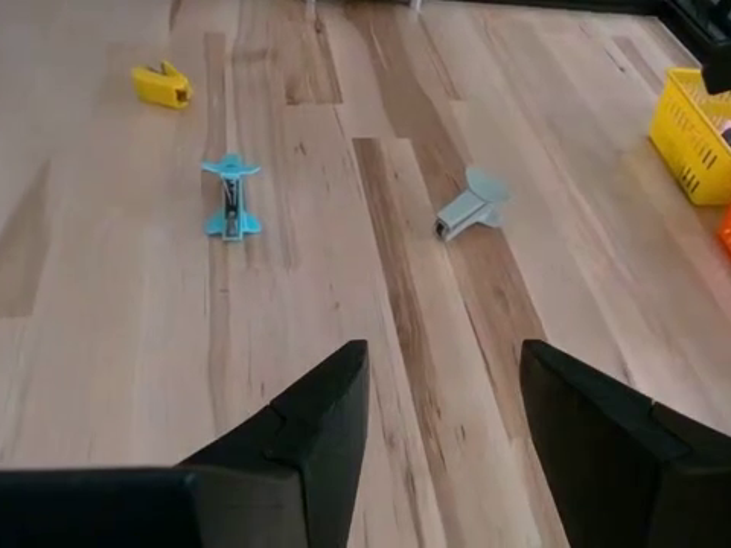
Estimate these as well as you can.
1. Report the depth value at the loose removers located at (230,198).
27.8 cm
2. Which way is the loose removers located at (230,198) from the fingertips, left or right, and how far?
11.1 cm left
